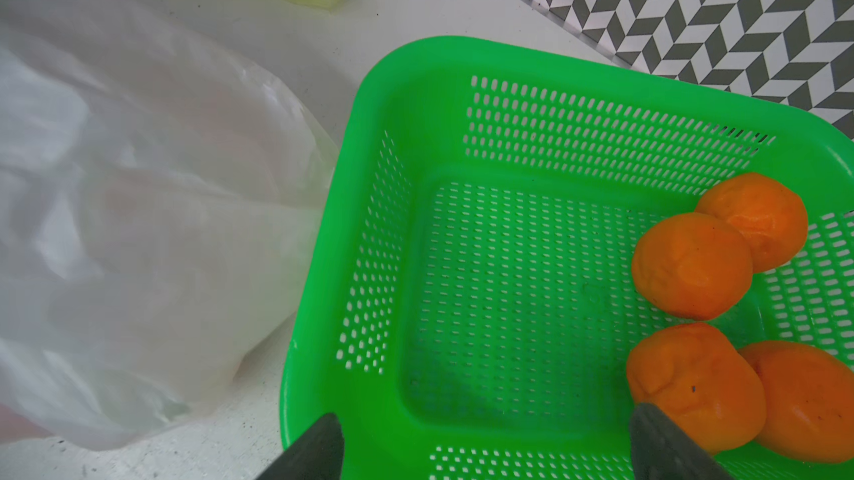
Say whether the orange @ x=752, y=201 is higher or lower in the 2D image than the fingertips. Higher.
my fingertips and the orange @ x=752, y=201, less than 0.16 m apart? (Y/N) N.
